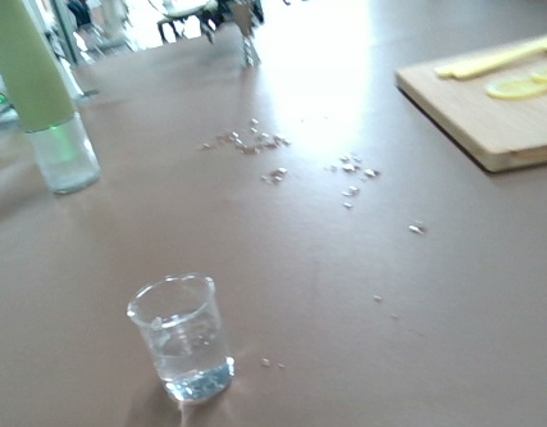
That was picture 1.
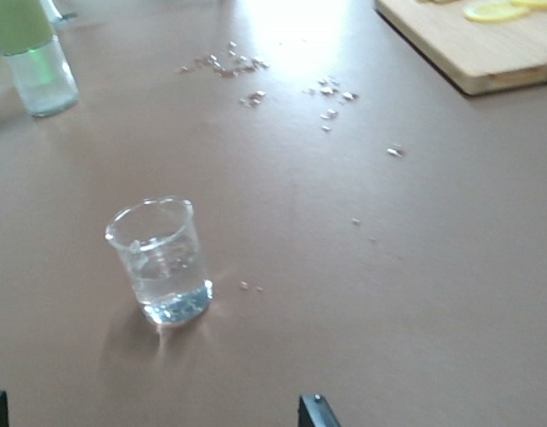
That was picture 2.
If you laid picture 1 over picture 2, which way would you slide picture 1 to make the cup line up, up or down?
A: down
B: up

B

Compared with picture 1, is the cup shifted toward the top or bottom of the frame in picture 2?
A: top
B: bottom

A

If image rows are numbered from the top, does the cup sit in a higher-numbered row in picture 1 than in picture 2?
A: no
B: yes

B

